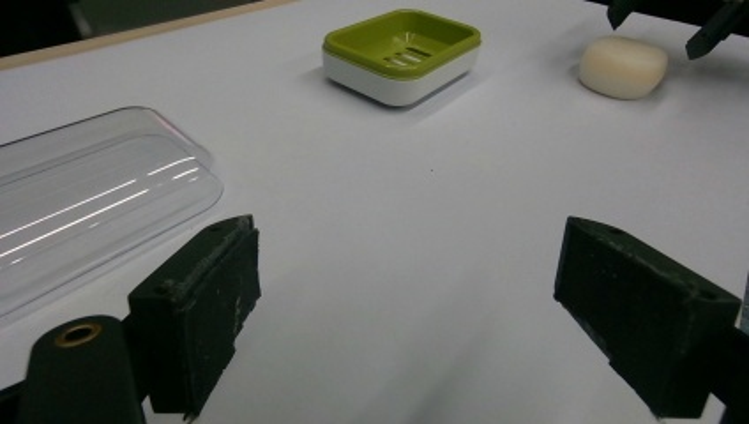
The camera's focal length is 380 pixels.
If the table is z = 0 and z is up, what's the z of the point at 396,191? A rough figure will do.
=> 0.00 meters
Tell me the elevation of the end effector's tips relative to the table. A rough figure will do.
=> 0.08 meters
